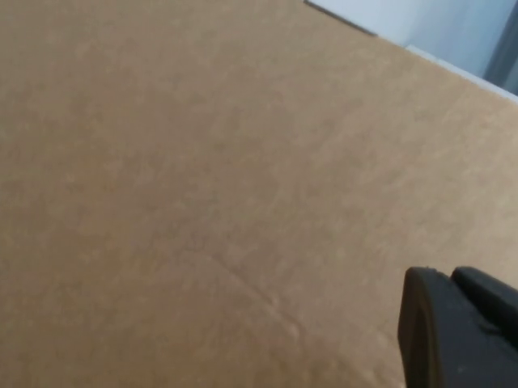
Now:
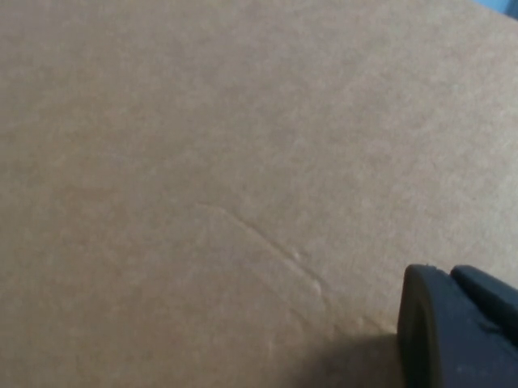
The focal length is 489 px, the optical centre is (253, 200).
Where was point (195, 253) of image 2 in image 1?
[182, 297]
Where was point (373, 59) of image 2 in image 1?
[349, 120]
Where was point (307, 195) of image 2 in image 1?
[287, 244]
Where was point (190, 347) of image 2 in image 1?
[174, 387]
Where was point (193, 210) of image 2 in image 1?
[181, 257]
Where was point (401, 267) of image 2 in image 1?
[371, 313]
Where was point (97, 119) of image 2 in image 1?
[95, 171]
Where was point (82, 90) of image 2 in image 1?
[82, 144]
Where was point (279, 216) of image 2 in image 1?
[261, 263]
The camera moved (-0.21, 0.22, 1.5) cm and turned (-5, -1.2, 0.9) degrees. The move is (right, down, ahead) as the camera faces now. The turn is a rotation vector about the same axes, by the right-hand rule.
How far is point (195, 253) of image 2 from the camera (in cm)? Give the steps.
Match in image 1: (182, 297)
Lens distortion: small
Without the rotation = (182, 297) rotated by (5, 1.2, -0.9) degrees = (194, 254)
Shift in x = 194 − 195 = -1 px, too small to triangulate
Estimated depth ≈ 15.3 cm
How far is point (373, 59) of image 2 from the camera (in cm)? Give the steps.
Match in image 1: (349, 120)
Lens distortion: small
Without the rotation = (349, 120) rotated by (5, 1.2, -0.9) degrees = (360, 73)
Shift in y = 73 − 59 = 14 px
Pixels from centre = 73 − 200 = -127 px
Depth = (focal length × move down − pixels from centre × move ahead) / shift = (489 × 0.22 − (-127) × 1.5) / 14 = (107.58 − (-190.5)) / 14 = 298.08 / 14 = 21.3 cm
